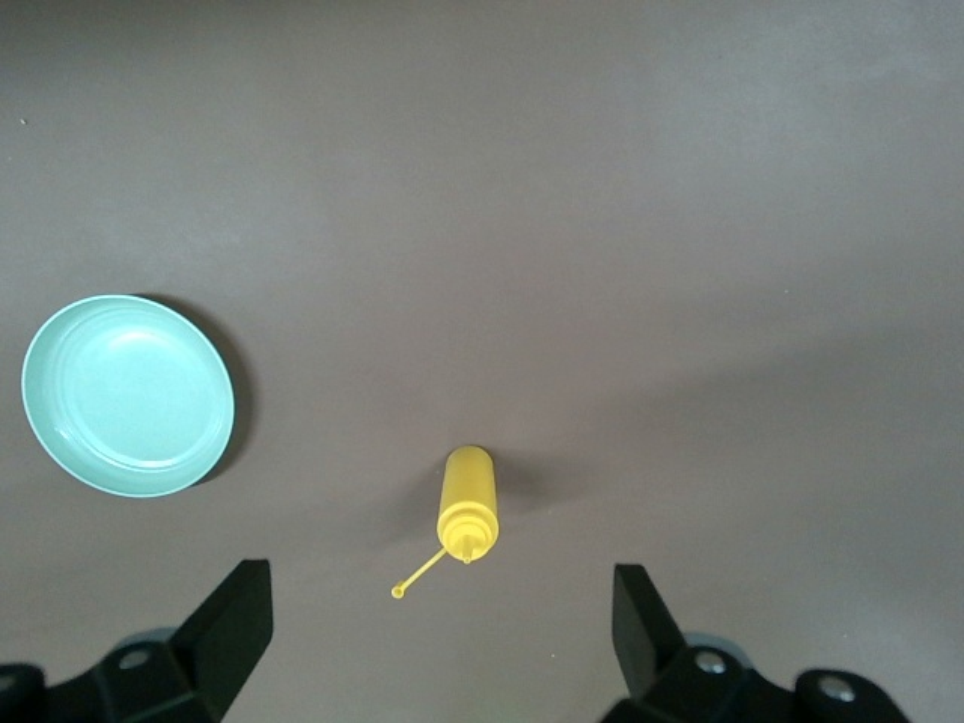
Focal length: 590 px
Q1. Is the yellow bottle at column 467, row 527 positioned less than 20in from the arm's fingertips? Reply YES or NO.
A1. YES

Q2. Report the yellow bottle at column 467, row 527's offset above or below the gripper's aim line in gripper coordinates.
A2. 3.8in down

